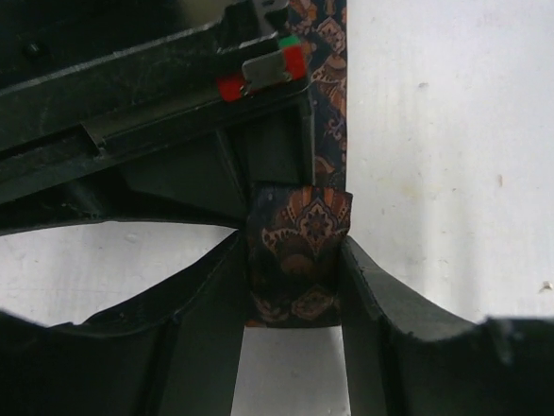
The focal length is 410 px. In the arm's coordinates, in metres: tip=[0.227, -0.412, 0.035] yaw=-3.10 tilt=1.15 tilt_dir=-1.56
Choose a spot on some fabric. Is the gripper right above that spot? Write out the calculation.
Fabric: pixel (298, 221)
Spot straight below the gripper: (292, 242)
Offset right in the image: about 0.001 m
Offset up in the image: about 0.004 m
Image right, in the arm's axes = (cos(yaw), sin(yaw)) = (cos(-3.10), sin(-3.10)) = (-0.999, -0.042)
Image up, in the arm's axes = (-sin(yaw), cos(yaw)) = (0.042, -0.999)
Move = offset right * image right + offset up * image up = 0.001 * (-0.999, -0.042) + 0.004 * (0.042, -0.999) = (-0.001, -0.004) m
Goal = tip + move = (0.227, -0.412) + (-0.001, -0.004) = (0.226, -0.416) m
Length of the move = sqrt((-0.001)^2 + (-0.004)^2) = 0.004 m
Lined up (within 0.02 m)? 0.004 < 0.02, so yes
